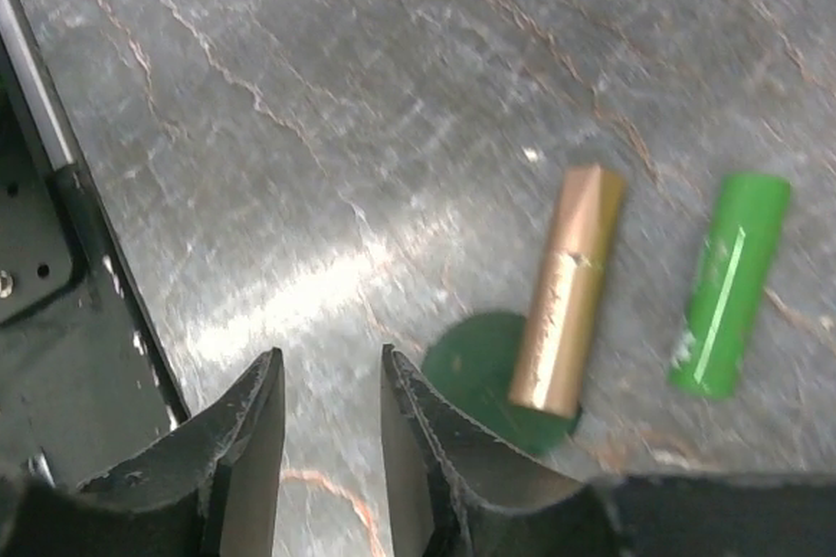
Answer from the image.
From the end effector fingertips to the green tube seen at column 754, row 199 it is 13.8 centimeters.
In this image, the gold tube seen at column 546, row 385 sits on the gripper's right.
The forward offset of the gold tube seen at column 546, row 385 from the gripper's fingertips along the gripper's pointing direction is 1.6 centimeters.
